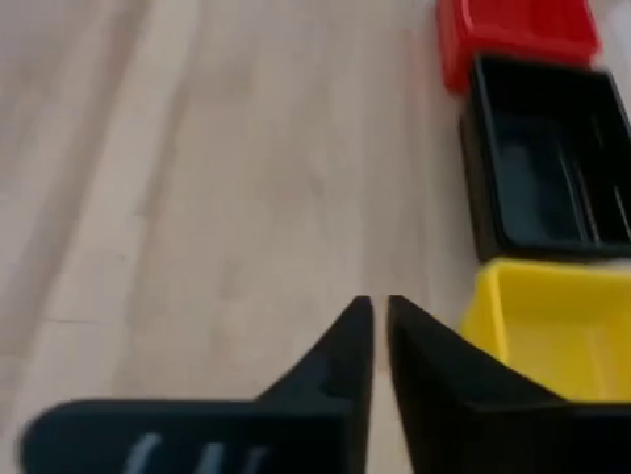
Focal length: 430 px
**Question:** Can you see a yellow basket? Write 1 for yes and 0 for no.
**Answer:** 1

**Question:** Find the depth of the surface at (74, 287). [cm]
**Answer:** 25.6

